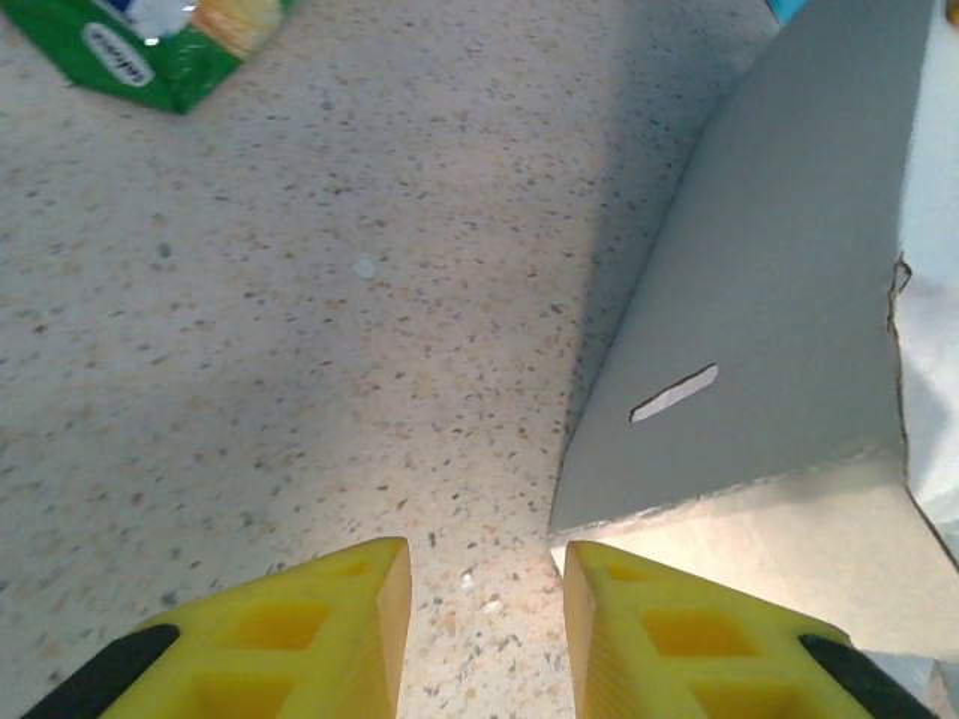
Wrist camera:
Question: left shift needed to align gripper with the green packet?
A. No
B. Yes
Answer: B

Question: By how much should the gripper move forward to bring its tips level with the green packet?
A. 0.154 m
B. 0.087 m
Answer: A

